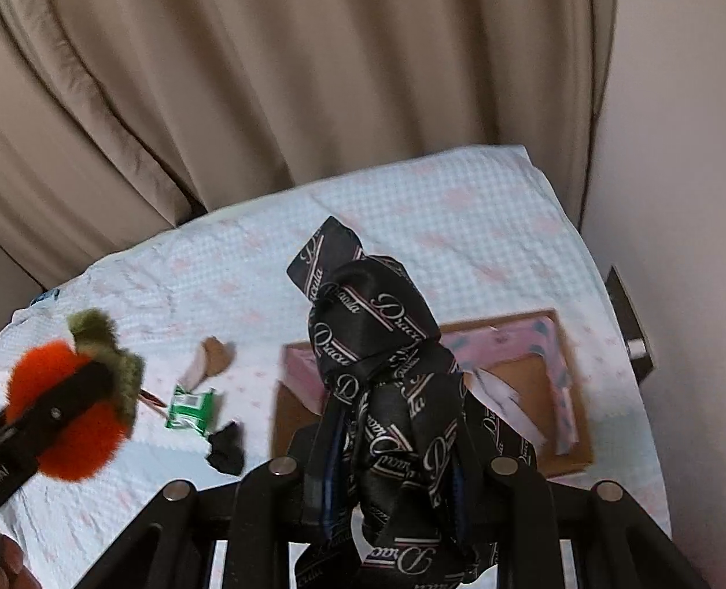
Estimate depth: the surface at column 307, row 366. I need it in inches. 15.9
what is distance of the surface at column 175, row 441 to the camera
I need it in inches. 18.0
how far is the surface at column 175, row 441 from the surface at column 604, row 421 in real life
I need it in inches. 22.8
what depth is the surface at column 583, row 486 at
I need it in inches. 10.9
